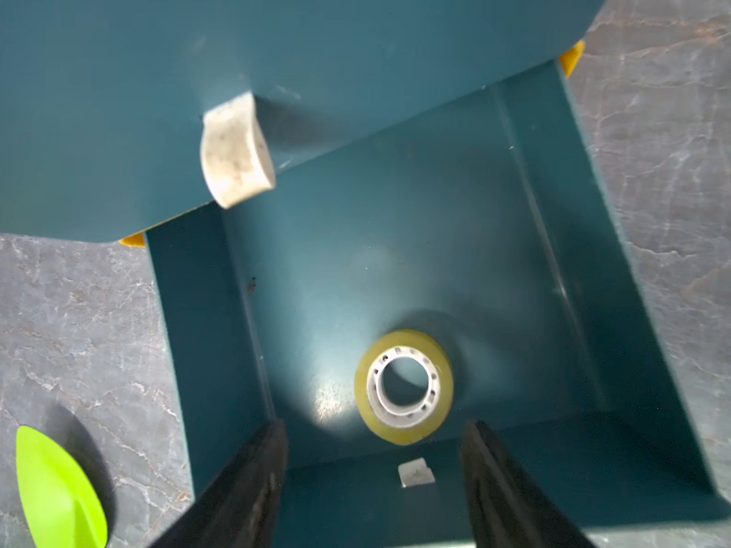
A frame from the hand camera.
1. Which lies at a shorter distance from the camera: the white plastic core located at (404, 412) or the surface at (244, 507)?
the surface at (244, 507)
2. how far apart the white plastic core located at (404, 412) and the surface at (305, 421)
approximately 62 mm
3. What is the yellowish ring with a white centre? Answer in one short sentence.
It is a roll of clear adhesive tape.
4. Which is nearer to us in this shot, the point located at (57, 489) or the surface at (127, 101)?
the surface at (127, 101)
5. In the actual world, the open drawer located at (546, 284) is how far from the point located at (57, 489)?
approximately 355 mm
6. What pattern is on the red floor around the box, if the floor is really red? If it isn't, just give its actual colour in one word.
Grey
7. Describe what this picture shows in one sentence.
A gripper reaches over an open dark teal box or drawer holding a roll of tape, on a grey marbled surface with a bright green object to the left.
